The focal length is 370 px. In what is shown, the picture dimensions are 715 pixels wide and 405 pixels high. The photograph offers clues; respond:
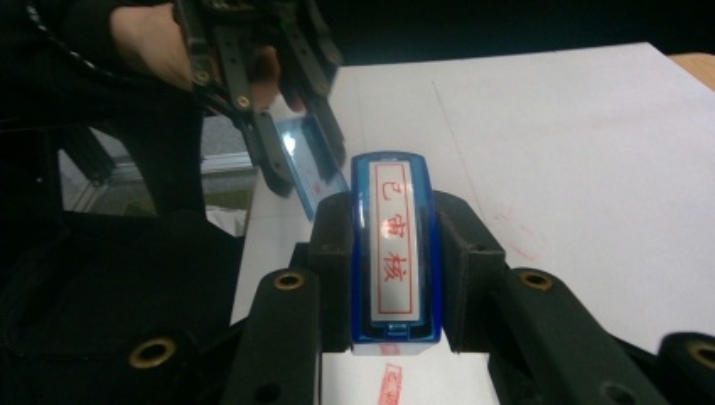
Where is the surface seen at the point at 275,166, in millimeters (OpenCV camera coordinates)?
(-38, -17, 172)

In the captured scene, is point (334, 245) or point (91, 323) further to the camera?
point (91, 323)

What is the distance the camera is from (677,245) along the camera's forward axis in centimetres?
27.6

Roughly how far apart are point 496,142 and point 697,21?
1.406 ft

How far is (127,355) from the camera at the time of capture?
54mm

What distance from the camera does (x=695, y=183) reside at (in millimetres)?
316

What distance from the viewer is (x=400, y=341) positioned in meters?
0.083

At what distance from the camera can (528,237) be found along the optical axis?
0.290 meters

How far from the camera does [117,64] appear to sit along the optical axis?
276 millimetres

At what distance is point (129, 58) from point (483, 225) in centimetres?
29.0

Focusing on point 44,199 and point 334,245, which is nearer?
point 334,245

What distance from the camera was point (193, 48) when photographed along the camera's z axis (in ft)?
0.579

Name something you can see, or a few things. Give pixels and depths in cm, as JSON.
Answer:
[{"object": "blue stamp", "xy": [397, 245], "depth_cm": 8.7}]

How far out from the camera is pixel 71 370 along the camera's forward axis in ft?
0.827

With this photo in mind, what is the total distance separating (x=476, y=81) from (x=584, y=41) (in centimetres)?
22.0

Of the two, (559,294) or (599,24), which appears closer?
(559,294)

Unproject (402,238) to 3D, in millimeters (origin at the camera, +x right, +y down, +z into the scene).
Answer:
(11, 9, 88)

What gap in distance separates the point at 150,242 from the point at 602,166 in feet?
1.412
